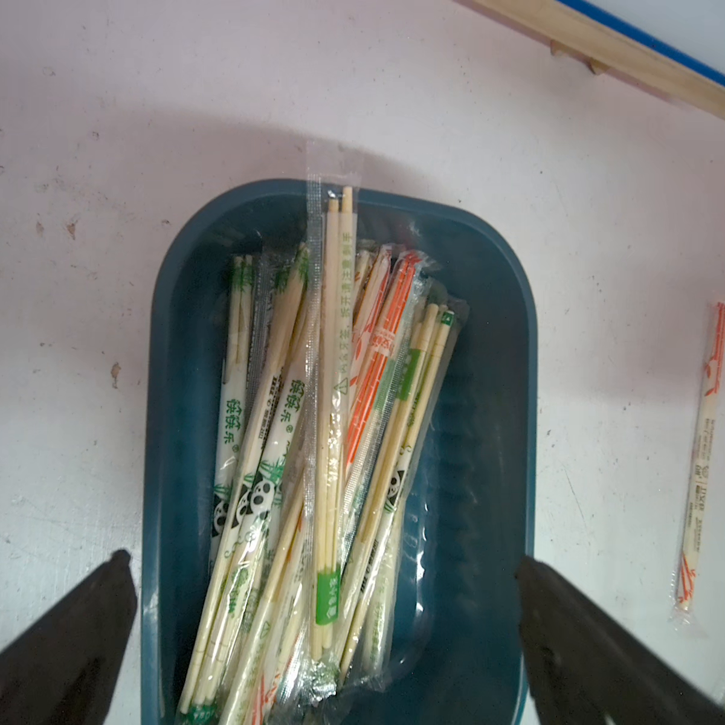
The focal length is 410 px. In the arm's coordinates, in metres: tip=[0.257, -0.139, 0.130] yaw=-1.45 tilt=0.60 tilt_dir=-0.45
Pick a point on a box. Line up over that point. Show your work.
Box: at (509, 388)
Going straight down, the gripper lands at: (246, 478)
Offset right in the picture ≈ 0.122 m
Offset up in the picture ≈ 0.039 m
Picture right, in the arm's axes = (cos(yaw), sin(yaw)) = (cos(-1.45), sin(-1.45)) = (0.121, -0.993)
Picture up, in the arm's axes = (-sin(yaw), cos(yaw)) = (0.993, 0.121)
Move = offset right × picture right + offset up × picture up = 0.122 × (0.121, -0.993) + 0.039 × (0.993, 0.121) = (0.053, -0.116) m
Target = tip + move = (0.257, -0.139) + (0.053, -0.116) = (0.310, -0.255) m
Distance to move = √(0.053² + (-0.116)²) = 0.128 m
Already lined up (within 0.02 m)? 0.128 ≥ 0.02, so no
